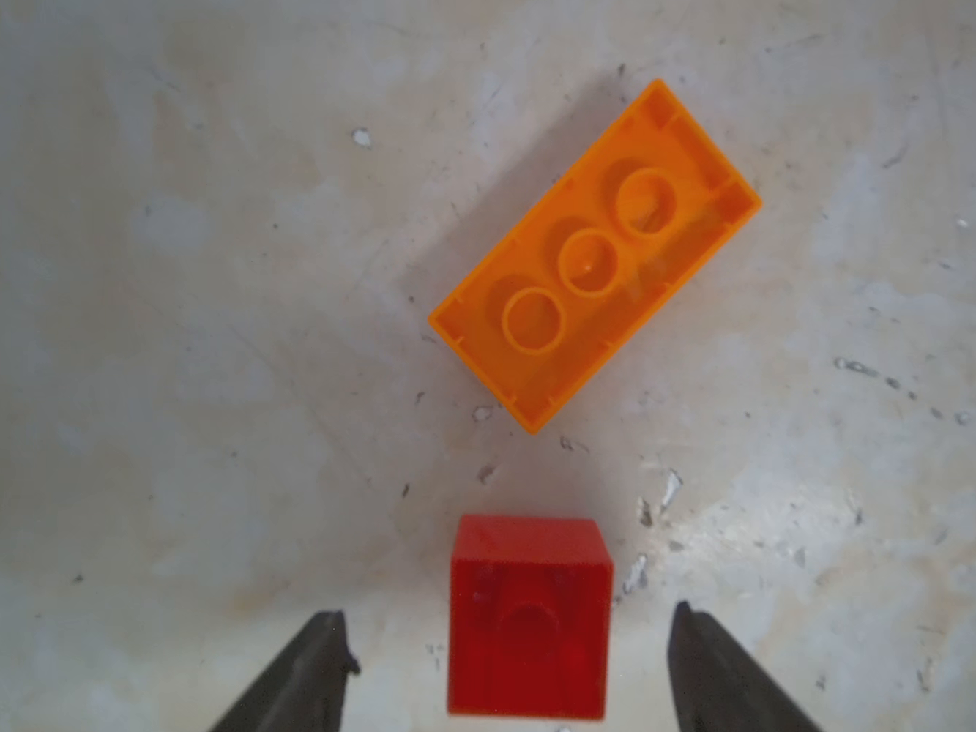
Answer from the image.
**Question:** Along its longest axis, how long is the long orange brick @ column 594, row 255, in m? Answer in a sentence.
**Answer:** Measured end to end, the long orange brick @ column 594, row 255 is approximately 0.061 m.

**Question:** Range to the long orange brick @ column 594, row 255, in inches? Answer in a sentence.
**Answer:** The long orange brick @ column 594, row 255 sits 3.9 in from the camera.

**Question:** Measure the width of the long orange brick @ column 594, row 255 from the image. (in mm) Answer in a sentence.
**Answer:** Measured across, the long orange brick @ column 594, row 255 comes to 30 mm.

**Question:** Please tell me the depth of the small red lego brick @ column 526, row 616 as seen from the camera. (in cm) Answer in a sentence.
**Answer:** The small red lego brick @ column 526, row 616 has a depth from the camera of 9.7 cm.

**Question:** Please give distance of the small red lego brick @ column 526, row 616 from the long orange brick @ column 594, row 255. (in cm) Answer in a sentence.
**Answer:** The real-world distance between the small red lego brick @ column 526, row 616 and the long orange brick @ column 594, row 255 is approximately 6.8 cm.

